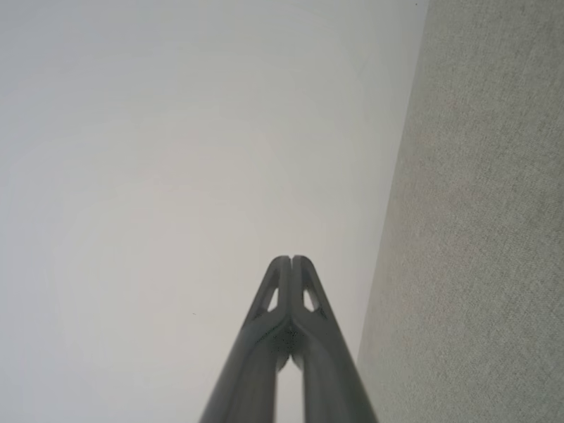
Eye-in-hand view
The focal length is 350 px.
The spot at x=522, y=135 is how far from the camera in centimetres? Say it as you would aloud.

eighteen centimetres

The spot at x=546, y=244 is how far from the camera in centimetres? Say it as you would aloud.

sixteen centimetres

The spot at x=537, y=210 is how far from the camera in centimetres? Say it as you would aloud.

seventeen centimetres

The spot at x=531, y=134 is how far from the camera in centimetres? Say it as you would aloud.

seventeen centimetres

